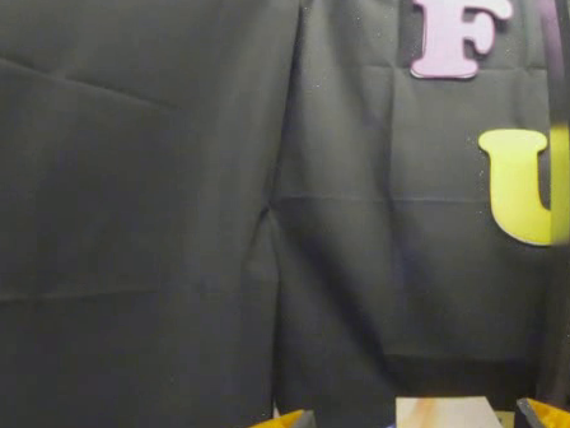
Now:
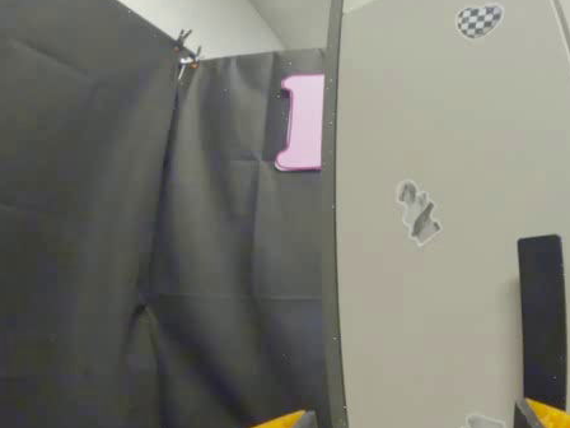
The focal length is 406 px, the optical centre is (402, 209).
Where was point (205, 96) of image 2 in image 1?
[331, 8]
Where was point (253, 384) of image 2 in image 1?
[382, 290]
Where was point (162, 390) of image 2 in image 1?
[277, 301]
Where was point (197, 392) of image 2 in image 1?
[316, 304]
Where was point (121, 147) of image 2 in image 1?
[250, 49]
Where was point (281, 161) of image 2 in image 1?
[417, 69]
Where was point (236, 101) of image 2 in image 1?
[365, 13]
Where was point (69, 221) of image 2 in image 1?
[197, 116]
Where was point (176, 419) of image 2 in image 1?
[289, 335]
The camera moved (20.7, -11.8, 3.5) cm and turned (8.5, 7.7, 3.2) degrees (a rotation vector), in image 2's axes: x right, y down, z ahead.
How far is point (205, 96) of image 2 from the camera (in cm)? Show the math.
Same point in image 1: (331, 8)
Lens distortion: too large to triangulate
Depth by eye ≈ 111.4 cm
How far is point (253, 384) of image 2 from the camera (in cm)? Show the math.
Same point in image 1: (382, 290)
Lens distortion: too large to triangulate
Depth by eye ≈ 85.4 cm
